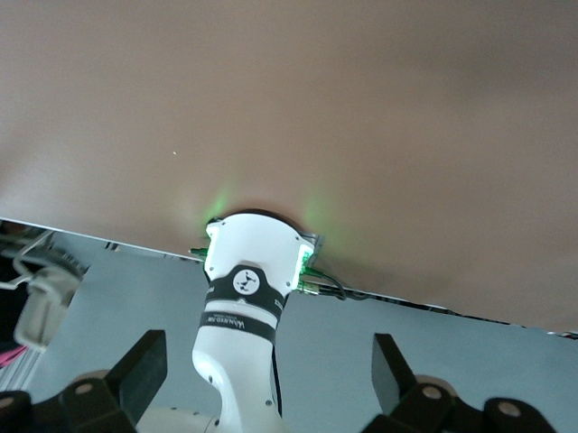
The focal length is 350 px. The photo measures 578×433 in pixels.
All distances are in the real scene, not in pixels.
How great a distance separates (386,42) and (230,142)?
21.4cm

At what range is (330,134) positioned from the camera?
15.58 inches

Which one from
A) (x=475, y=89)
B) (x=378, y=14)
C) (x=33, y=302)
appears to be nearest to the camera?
(x=378, y=14)

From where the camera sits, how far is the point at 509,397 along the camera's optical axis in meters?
1.092

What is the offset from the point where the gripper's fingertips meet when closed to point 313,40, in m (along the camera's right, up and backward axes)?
(0.030, 0.221, -0.142)

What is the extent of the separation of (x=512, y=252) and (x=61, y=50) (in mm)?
645

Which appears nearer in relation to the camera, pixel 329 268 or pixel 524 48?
pixel 524 48

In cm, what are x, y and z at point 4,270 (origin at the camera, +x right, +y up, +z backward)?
(-145.6, -25.2, -175.5)

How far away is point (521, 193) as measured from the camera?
1.395 ft

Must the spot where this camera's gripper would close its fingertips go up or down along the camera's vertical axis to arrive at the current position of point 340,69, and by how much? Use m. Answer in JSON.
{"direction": "up", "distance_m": 0.203}

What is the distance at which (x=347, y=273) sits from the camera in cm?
69.5

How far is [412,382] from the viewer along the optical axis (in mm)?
114

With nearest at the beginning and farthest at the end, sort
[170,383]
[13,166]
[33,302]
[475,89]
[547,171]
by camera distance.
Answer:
1. [475,89]
2. [547,171]
3. [13,166]
4. [170,383]
5. [33,302]

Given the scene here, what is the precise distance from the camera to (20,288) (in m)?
1.840

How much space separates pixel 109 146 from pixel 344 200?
0.333 metres

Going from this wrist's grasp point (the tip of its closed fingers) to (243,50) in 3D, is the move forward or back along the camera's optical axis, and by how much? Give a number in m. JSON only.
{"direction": "forward", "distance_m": 0.160}

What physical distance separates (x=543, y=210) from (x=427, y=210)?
14.0 cm

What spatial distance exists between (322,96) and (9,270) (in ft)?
6.810

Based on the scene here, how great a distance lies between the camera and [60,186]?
0.589 meters

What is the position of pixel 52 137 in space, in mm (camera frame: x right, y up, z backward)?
(-332, 115, -481)

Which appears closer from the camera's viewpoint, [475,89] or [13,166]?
[475,89]

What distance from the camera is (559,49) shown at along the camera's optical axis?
28.0 cm

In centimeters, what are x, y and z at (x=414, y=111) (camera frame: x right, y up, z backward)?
(12.4, 11.0, -35.1)

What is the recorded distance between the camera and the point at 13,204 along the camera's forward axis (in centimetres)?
67.5

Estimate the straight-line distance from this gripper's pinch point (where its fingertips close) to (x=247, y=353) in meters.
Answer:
0.323

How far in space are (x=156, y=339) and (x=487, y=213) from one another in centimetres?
46.0
